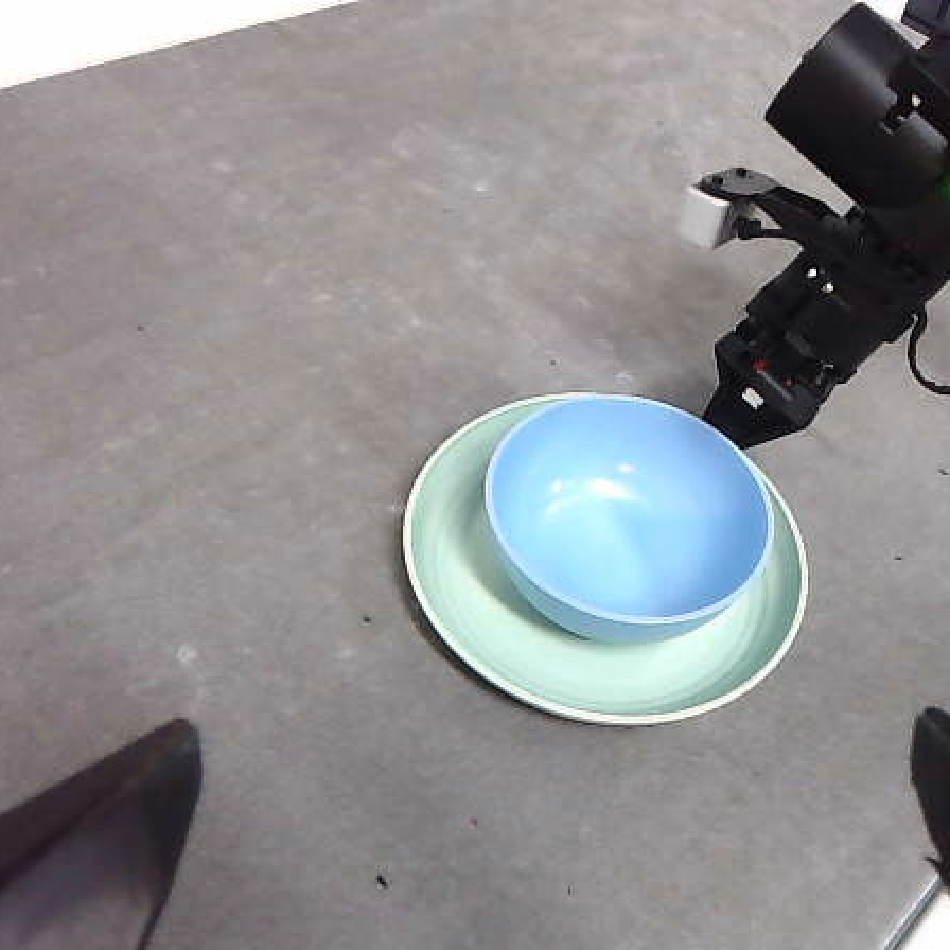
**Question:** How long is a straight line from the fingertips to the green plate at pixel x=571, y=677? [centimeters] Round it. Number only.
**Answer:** 32

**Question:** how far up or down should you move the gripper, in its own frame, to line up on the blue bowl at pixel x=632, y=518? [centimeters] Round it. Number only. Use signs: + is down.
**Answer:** 11

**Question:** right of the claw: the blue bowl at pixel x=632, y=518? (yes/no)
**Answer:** yes

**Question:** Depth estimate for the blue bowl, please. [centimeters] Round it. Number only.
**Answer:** 51

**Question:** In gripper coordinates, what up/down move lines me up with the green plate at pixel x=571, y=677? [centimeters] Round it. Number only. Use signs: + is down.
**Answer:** 15

